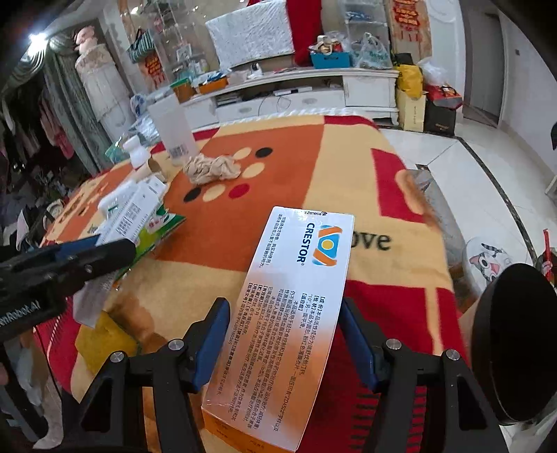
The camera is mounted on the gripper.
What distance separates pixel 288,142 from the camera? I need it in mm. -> approx. 341 mm
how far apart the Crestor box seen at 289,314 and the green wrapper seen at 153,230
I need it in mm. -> approx. 189 mm
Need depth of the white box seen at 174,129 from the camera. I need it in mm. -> approx. 336 mm
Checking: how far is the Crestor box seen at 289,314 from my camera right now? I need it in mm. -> approx. 100 mm
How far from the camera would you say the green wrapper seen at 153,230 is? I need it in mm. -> approx. 210 mm
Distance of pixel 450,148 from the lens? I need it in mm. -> approx. 1087 mm
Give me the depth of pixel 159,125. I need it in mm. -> approx. 322 mm
